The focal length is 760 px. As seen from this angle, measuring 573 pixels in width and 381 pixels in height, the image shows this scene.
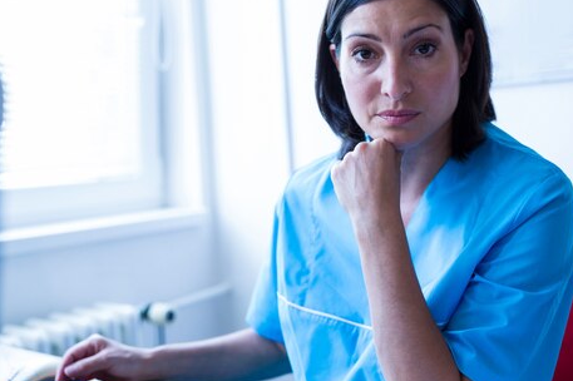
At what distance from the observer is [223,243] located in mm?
2481

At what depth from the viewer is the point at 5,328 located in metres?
1.77

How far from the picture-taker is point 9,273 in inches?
71.5

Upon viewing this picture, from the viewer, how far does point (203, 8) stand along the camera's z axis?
248cm

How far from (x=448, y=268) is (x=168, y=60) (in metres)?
1.62

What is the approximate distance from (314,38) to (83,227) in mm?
864

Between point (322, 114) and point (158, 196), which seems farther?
point (158, 196)

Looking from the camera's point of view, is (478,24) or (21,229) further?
(21,229)

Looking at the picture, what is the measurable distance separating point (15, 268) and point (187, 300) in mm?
609

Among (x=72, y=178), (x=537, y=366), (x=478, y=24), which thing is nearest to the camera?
(x=537, y=366)

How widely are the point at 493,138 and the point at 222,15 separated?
1436mm

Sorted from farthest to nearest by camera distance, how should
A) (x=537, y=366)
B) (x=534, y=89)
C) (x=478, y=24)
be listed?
(x=534, y=89) > (x=478, y=24) > (x=537, y=366)

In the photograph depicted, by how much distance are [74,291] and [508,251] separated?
1.31m

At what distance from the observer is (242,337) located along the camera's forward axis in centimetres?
137

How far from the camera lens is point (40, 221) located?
2045 mm

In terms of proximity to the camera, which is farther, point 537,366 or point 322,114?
point 322,114

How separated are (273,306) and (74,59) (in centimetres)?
117

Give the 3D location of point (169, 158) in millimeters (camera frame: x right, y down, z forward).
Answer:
(-384, -105, 2508)

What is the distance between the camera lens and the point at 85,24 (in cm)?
222

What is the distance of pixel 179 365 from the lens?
1.25m

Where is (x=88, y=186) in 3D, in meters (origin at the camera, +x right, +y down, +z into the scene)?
(-0.57, -0.01, 2.21)

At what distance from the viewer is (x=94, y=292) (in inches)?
80.5

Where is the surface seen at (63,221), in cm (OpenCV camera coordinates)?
(-62, 9, 212)
